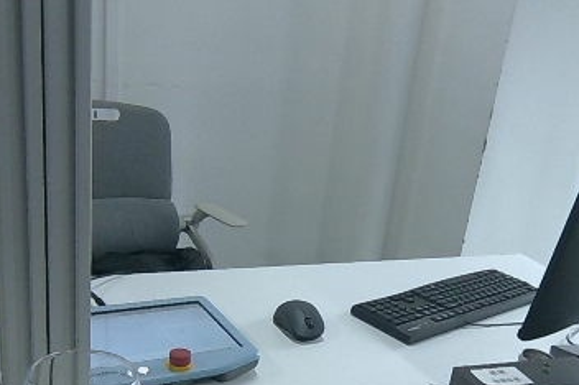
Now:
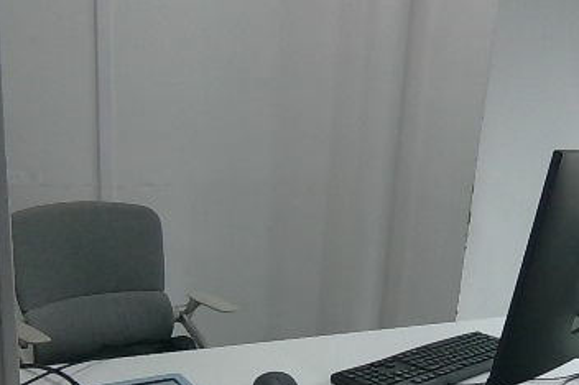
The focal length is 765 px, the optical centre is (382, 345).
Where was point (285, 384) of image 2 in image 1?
[309, 314]
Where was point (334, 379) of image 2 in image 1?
[355, 311]
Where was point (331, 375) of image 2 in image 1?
[351, 307]
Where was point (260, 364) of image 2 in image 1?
[280, 290]
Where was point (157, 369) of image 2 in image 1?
[177, 289]
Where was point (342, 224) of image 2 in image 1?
[353, 141]
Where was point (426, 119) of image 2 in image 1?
[451, 38]
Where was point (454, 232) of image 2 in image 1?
[469, 161]
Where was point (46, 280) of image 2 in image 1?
hidden
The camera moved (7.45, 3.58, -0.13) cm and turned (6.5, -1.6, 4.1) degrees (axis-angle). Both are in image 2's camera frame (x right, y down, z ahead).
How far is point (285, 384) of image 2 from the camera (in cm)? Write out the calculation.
Match in image 1: (309, 314)
Lens distortion: small
Corrected for the turn = (309, 314) rotated by (-6.5, 1.6, -4.1) degrees = (331, 405)
Parallax in x = 331 - 285 = 46 px
Pixels from centre = 331 - 382 = -51 px
Depth = (focal length × move right - pixels from centre × move ahead) / parallax = (765 × 7.45 - (-51) × (-0.13)) / 46 = (5699.25 - 6.63) / 46 = 5692.62 / 46 = 123.8 cm
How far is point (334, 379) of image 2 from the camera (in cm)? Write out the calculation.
Match in image 1: (355, 311)
Lens distortion: small
Corrected for the turn = (355, 311) rotated by (-6.5, 1.6, -4.1) degrees = (377, 399)
Parallax in x = 377 - 334 = 43 px
Pixels from centre = 377 - 382 = -5 px
Depth = (focal length × move right - pixels from centre × move ahead) / parallax = (765 × 7.45 - (-5) × (-0.13)) / 43 = (5699.25 - 0.65) / 43 = 5698.6 / 43 = 132.5 cm
